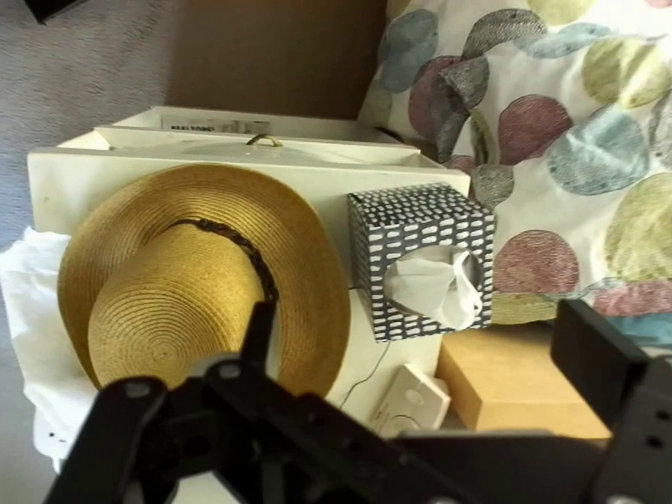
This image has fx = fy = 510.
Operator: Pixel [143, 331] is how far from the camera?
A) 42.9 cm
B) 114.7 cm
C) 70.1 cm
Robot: A)
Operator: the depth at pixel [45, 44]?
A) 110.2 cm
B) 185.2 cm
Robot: A)
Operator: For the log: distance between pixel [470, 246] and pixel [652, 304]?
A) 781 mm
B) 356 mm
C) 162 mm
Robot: B)
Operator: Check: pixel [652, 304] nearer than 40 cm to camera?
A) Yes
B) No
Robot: B)
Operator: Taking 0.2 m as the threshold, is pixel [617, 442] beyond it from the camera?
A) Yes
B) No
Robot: B)
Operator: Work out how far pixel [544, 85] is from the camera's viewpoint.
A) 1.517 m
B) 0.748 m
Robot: B)
